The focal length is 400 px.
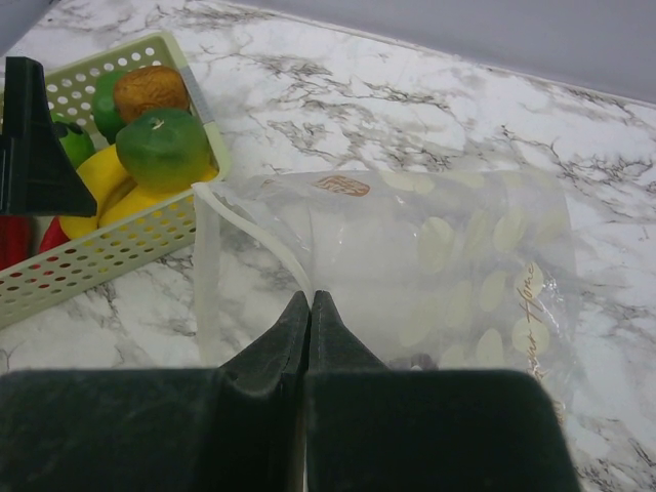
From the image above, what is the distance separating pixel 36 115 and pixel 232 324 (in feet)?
0.701

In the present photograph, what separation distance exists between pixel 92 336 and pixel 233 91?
0.309 metres

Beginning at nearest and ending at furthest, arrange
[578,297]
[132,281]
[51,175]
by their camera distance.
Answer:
[51,175], [578,297], [132,281]

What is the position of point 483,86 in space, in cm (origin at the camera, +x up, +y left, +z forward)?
(18.4, -17.4, 45.6)

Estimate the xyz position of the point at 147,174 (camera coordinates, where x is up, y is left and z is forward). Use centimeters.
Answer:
(6.1, 15.1, 33.0)

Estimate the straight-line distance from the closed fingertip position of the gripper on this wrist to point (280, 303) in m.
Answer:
0.223

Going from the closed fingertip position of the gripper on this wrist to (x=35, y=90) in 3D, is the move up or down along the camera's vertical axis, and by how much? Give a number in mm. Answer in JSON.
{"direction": "up", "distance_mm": 123}

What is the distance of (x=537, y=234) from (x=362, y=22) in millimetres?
342

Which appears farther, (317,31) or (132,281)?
(317,31)

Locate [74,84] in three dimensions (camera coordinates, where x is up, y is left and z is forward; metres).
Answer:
(0.169, 0.265, 0.411)

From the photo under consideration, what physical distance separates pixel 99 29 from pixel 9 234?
33.7cm

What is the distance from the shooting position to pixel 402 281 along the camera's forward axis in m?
0.312

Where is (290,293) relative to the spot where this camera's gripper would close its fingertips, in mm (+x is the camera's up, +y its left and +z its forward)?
(-22, 31, 221)

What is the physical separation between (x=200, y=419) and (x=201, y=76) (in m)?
0.533

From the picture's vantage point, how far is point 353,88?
0.467 m

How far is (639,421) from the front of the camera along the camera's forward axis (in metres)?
0.306

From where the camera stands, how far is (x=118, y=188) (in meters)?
0.372

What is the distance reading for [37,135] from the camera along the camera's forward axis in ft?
0.894

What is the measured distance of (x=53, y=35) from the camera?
0.548m

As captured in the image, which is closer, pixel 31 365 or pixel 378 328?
pixel 378 328

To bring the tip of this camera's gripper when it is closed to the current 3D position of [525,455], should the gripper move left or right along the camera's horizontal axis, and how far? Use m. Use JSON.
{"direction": "right", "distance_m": 0.020}

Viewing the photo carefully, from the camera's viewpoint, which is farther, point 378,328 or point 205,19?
point 205,19

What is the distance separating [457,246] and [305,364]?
0.262 metres

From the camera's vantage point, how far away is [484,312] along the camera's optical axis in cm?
32.9

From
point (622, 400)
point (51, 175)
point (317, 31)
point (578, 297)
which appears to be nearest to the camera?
point (51, 175)

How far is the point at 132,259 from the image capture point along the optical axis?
37.2 centimetres

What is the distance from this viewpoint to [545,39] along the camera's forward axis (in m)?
0.429
